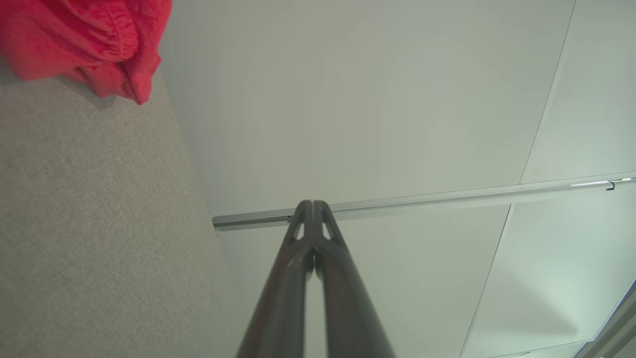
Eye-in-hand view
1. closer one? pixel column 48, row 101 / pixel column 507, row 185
Pixel column 48, row 101.
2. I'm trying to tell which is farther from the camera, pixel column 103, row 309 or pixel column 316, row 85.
Pixel column 316, row 85.
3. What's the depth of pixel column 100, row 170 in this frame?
About 19.6 centimeters.
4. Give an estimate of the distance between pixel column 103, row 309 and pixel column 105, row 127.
About 15.1 centimeters.
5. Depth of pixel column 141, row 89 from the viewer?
About 19.6 centimeters.
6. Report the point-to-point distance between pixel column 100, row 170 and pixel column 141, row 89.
About 7.5 centimeters.
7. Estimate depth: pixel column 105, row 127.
About 20.7 centimeters.
